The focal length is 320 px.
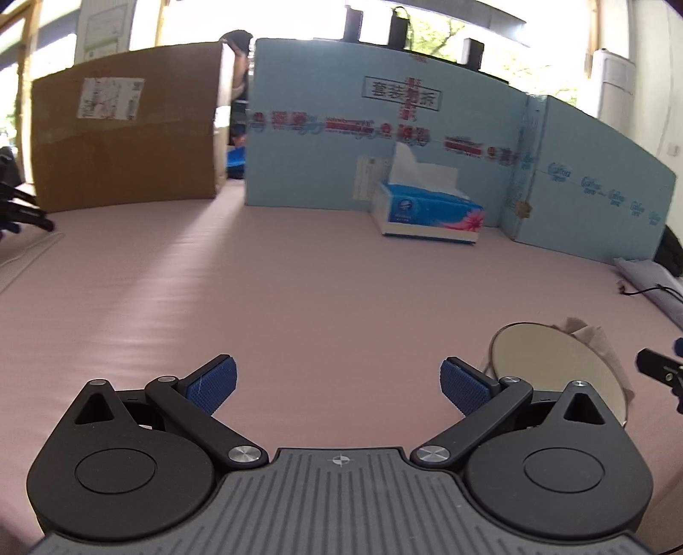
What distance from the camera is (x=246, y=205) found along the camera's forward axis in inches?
19.86

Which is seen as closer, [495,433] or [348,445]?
[495,433]

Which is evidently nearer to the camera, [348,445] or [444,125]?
[348,445]

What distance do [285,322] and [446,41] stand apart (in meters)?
3.40

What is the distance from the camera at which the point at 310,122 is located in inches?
17.52

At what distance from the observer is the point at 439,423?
18.9 cm

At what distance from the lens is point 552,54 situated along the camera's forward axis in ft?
7.37

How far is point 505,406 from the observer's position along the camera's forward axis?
0.07 meters

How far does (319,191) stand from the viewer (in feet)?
1.66

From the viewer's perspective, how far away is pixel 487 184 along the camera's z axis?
52.3 centimetres

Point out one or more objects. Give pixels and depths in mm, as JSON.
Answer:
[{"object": "pink tabletop", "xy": [299, 299], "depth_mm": 295}, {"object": "brown carton", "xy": [124, 141], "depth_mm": 417}]

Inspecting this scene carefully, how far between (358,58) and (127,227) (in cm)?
43.4

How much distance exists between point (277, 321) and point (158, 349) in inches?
4.02

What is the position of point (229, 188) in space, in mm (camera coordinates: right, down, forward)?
(-220, -193, 586)

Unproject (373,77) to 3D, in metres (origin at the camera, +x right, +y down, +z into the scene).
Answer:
(0.051, -0.324, 0.417)

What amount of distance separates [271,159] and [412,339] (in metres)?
0.36

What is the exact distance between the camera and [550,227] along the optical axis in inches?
19.58

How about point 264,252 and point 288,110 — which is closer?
point 264,252
